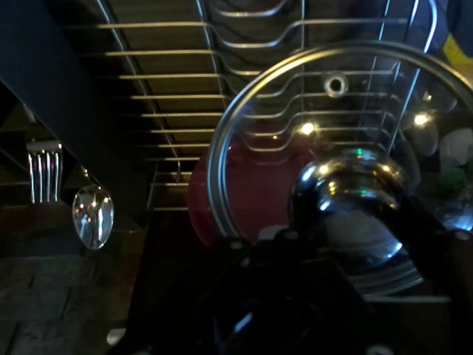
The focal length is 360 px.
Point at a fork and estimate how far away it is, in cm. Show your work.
Location: (44, 169)
Opposite edges: (44, 141), (47, 203)
Size in pixels = sqrt((47 - 44)**2 + (203 - 141)**2) = 62 px
Actual size ~ 5.4 cm
Depth = focal length * actual size / size in pixels = 360 * 5.4 / 62 = 31.4 cm
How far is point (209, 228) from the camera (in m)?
0.402
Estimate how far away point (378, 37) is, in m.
0.347
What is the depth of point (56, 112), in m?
0.307
